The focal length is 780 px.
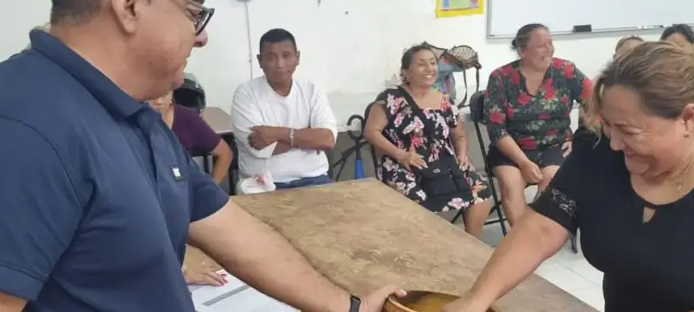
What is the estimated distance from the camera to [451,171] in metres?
3.79

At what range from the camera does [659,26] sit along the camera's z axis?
5.23m

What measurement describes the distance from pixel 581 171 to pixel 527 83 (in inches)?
96.2

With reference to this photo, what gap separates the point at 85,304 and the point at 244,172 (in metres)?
2.69

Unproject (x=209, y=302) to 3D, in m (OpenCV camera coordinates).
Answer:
(-0.30, 0.33, 1.74)

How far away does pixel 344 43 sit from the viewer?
14.7 ft

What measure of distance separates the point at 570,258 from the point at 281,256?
276 cm

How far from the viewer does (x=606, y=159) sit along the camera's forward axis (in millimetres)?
1585

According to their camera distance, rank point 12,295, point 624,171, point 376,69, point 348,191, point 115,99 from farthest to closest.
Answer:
point 376,69, point 348,191, point 624,171, point 115,99, point 12,295

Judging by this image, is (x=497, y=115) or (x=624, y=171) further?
(x=497, y=115)

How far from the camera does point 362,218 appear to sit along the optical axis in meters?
2.25

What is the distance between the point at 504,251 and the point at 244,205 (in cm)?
103

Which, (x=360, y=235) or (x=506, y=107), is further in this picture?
(x=506, y=107)

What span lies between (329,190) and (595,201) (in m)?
1.14

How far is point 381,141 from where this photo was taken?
3741mm

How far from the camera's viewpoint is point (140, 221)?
97 cm

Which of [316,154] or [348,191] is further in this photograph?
[316,154]

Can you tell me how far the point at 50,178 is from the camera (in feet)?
2.89

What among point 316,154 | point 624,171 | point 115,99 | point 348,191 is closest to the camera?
point 115,99

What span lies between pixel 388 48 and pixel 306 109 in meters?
1.05

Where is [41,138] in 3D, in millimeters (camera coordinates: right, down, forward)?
(-342, -20, 891)

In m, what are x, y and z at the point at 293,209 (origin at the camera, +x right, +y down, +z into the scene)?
(-0.16, 0.16, 2.35)

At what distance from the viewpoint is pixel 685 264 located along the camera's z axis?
1442 millimetres
